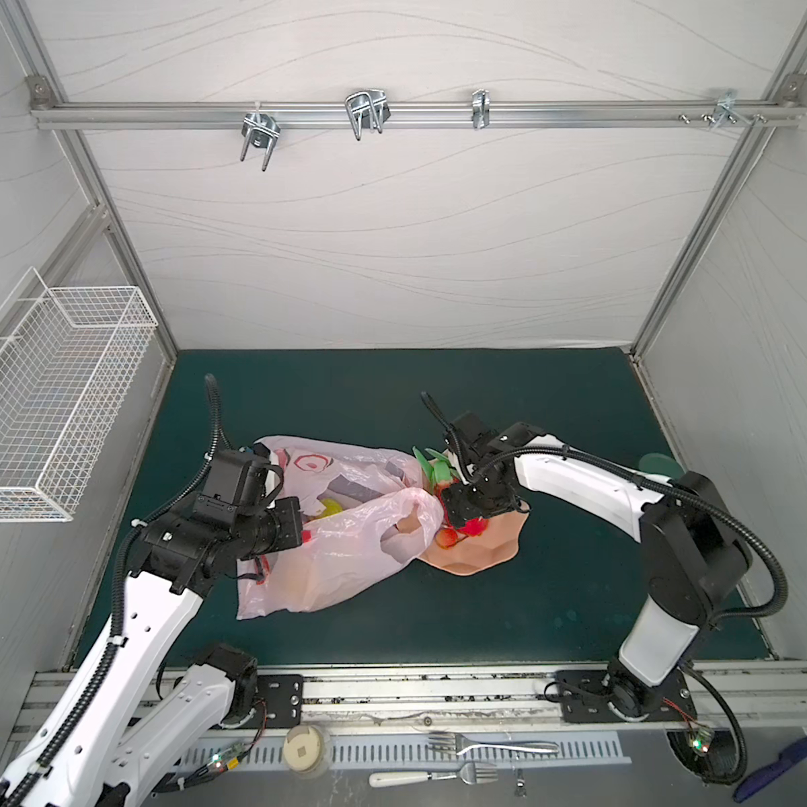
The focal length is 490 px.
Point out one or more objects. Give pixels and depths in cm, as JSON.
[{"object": "white wire basket", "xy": [50, 376], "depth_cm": 75.9}, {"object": "silver fork", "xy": [460, 744], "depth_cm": 69.9}, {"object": "blue plastic tool", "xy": [741, 791], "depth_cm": 68.6}, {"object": "white handled fork", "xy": [473, 773], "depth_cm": 69.9}]
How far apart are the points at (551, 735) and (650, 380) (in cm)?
86.8
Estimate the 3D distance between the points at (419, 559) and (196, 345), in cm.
79.9
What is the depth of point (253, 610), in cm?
81.5
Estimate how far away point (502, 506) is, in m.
0.81
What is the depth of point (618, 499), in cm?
52.1
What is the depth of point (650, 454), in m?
0.92
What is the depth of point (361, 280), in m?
1.12
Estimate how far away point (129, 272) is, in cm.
106.0
